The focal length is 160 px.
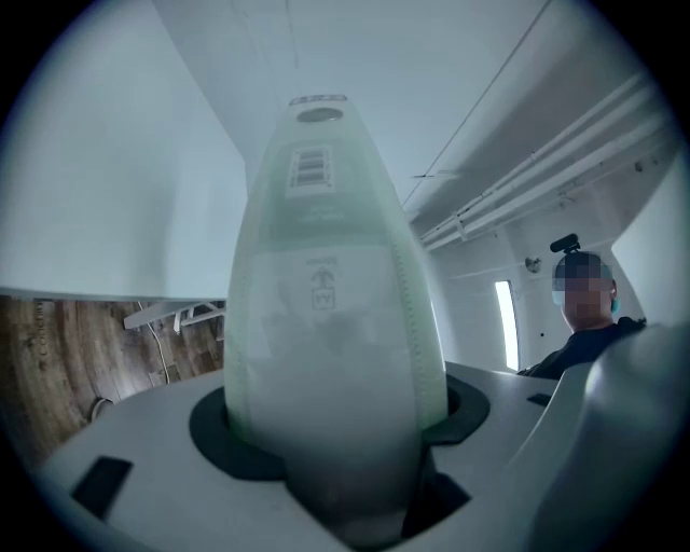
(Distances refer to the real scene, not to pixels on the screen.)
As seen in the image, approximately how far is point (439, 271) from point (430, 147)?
1.876m

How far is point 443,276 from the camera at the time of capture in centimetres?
233.4

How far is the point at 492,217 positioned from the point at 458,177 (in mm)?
577

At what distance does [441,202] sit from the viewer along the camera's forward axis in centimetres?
199.6

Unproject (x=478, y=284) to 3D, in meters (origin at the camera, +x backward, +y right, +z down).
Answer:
(-2.032, 1.976, 0.110)

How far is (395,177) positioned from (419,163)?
24.0 cm

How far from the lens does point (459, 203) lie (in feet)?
7.133

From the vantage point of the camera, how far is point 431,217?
2.527m

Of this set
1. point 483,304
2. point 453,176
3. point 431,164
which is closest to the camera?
point 431,164

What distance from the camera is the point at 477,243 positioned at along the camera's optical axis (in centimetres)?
214.7

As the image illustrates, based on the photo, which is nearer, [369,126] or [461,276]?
[369,126]

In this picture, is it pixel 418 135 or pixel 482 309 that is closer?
pixel 418 135

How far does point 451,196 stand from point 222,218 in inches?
99.35

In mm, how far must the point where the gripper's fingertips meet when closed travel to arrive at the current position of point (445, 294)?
2653

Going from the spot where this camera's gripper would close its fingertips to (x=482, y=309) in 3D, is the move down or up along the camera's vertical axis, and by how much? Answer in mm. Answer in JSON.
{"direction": "down", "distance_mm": 436}

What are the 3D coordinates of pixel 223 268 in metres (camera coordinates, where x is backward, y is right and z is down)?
(-0.339, -0.292, -0.019)

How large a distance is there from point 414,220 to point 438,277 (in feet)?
3.305

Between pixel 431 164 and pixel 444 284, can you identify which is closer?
pixel 431 164

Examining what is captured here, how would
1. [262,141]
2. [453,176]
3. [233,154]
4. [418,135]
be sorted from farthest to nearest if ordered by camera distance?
[453,176] → [418,135] → [262,141] → [233,154]

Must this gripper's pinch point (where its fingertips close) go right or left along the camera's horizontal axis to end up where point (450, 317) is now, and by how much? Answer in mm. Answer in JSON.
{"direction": "right", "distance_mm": 1555}

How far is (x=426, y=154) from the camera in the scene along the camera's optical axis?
1009mm

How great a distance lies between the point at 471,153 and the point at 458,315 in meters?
2.079

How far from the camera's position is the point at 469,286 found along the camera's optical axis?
211.5 cm

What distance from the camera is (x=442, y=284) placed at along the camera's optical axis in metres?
2.306

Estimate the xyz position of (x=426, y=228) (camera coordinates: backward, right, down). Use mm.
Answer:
(-2522, 1367, -823)

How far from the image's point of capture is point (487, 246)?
2005 millimetres

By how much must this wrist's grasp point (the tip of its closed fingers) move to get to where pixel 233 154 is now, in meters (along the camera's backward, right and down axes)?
(-0.397, -0.476, -0.565)
